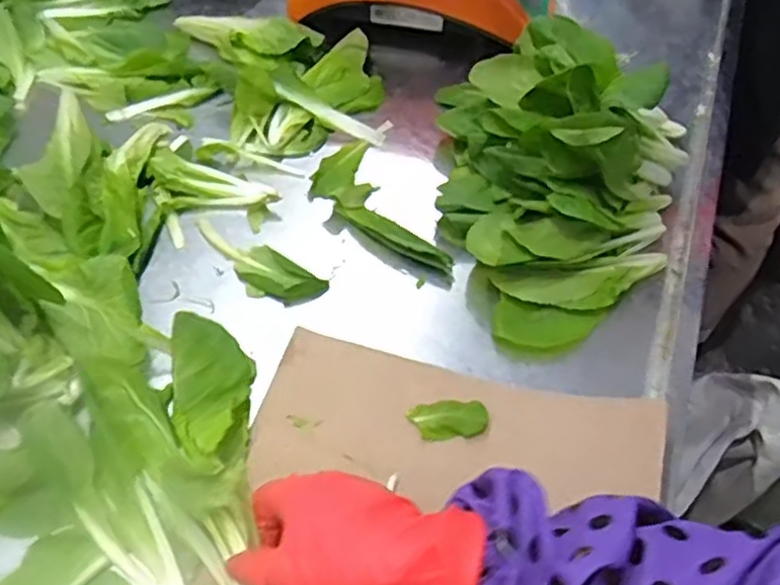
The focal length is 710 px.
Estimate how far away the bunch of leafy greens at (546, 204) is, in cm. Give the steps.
Endpoints: (557, 14), (557, 352)
Physical size ≈ 29.2 cm
Apparent size = 352 - 14 = 338 px
Distance = focal length × physical size / apparent size = 710 × 29.2 / 338 = 61.3 cm
